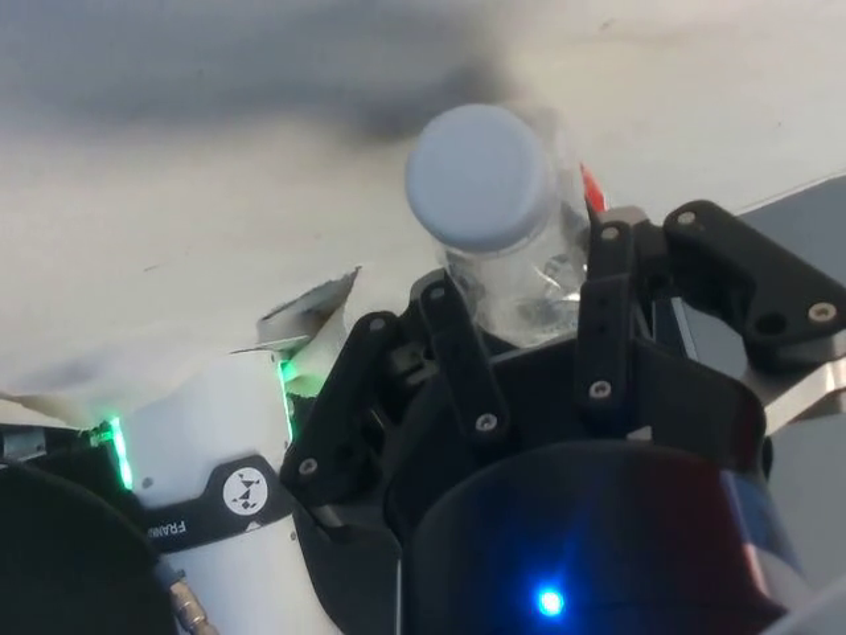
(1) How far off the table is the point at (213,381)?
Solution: 3.6 centimetres
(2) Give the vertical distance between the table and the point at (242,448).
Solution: 9.2 centimetres
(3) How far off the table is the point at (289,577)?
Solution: 20.2 centimetres
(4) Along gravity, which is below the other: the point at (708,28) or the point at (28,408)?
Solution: The point at (708,28)
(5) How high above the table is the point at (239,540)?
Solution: 16.1 centimetres
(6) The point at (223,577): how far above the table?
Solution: 18.5 centimetres
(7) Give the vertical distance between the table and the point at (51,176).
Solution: 0.0 centimetres
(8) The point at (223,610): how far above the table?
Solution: 21.0 centimetres
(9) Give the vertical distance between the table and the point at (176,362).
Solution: 2.0 centimetres
